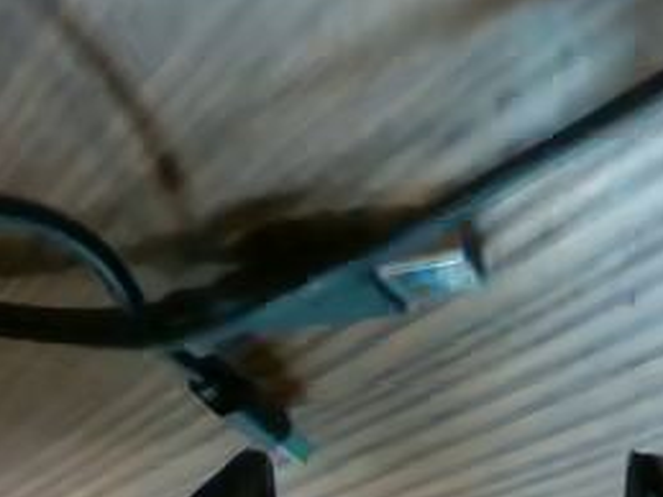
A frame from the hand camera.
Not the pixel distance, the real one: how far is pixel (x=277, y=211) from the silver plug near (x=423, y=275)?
2.3 centimeters.
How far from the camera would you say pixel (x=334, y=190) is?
11.5 centimeters.
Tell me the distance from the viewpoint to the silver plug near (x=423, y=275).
11.9 centimeters.
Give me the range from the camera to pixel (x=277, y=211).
12.1 centimeters.
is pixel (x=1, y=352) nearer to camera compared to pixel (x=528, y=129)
Nope.
